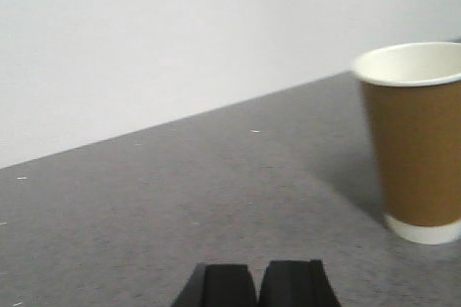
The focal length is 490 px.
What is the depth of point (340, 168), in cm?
49.8
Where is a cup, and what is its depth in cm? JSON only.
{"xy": [422, 85], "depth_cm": 30.1}
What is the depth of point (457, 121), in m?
0.31
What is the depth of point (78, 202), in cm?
52.5
